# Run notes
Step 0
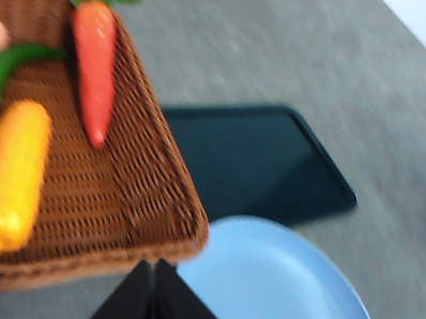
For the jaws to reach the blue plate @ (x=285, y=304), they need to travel twelve centimetres right, twenty-one centimetres down and twenty-six centimetres forward.
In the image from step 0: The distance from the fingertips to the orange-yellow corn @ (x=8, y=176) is twenty-three centimetres.
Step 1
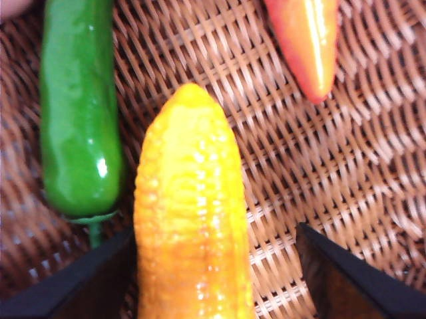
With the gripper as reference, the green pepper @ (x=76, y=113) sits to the left.
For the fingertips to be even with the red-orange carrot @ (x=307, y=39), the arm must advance three centimetres.
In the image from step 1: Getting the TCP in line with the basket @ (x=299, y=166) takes four centimetres right and two centimetres up.
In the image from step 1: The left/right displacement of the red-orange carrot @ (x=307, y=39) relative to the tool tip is four centimetres right.
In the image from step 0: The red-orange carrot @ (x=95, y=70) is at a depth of forty-five centimetres.
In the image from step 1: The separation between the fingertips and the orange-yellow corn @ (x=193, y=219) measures three centimetres.
